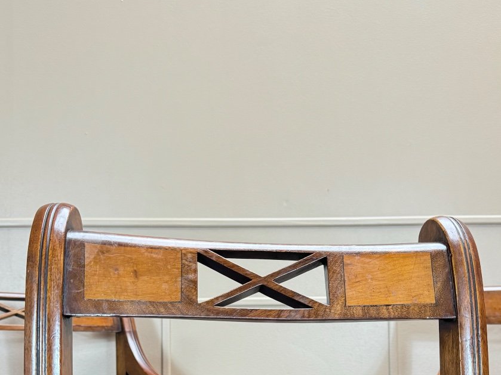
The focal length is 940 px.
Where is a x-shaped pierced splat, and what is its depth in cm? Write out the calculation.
Location: (262, 281)
Opposite edges: (199, 262), (326, 282)
Size in the image = sqrt((326 - 199)^2 + (282 - 262)^2) = 129 px
Physical size ≈ 12.8 cm
Distance from the camera = focal length * physical size / size in the image = 940 * 12.8 / 129 = 93.3 cm
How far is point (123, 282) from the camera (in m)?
0.881
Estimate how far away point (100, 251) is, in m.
0.879
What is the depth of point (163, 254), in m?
0.899
